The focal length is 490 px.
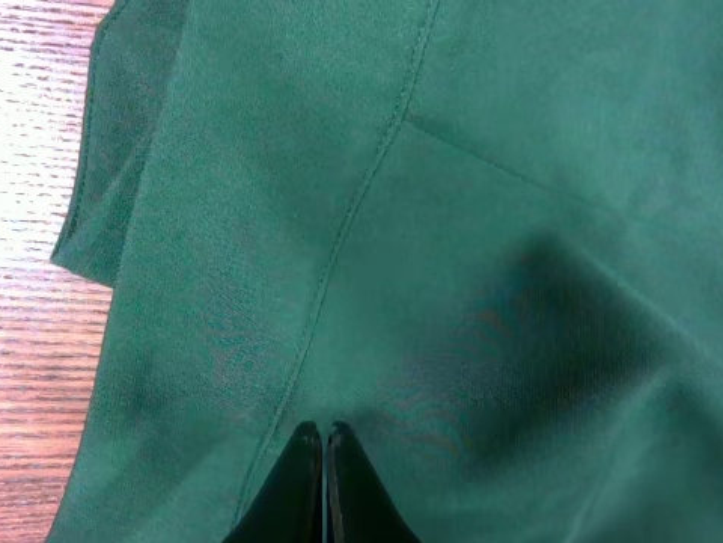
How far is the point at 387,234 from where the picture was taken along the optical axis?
0.440ft

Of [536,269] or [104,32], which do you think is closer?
[104,32]

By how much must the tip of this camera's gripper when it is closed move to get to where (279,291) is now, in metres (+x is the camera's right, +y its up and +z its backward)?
(-0.014, 0.029, -0.033)

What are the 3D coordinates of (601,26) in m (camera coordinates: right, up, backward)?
(0.063, 0.064, -0.132)

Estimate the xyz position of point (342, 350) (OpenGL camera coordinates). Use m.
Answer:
(-0.005, -0.022, -0.134)

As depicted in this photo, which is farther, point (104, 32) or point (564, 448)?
point (564, 448)

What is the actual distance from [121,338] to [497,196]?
10.6 centimetres

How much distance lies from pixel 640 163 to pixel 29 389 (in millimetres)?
176

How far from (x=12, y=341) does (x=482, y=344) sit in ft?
0.41

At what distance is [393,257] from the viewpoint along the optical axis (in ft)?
0.45

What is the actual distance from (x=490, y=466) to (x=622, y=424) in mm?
44

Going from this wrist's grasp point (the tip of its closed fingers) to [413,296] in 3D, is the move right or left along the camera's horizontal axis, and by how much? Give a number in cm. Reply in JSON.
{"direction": "right", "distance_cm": 2.2}

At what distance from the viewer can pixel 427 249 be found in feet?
0.45

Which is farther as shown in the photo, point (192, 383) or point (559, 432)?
point (559, 432)

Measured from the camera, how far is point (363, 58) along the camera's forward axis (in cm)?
12.2

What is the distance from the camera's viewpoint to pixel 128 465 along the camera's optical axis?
12.4 cm

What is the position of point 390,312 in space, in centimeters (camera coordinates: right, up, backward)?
(0.8, -1.2, -13.7)

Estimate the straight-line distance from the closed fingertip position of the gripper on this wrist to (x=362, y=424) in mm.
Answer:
45

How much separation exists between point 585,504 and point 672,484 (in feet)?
0.11

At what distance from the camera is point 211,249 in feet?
0.40

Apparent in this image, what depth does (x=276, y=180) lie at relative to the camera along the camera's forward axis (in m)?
0.12

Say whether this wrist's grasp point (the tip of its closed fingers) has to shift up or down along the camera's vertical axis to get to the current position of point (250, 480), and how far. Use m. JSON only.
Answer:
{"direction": "down", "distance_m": 0.023}

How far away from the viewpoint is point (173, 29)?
0.11 meters

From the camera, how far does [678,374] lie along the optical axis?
0.515ft
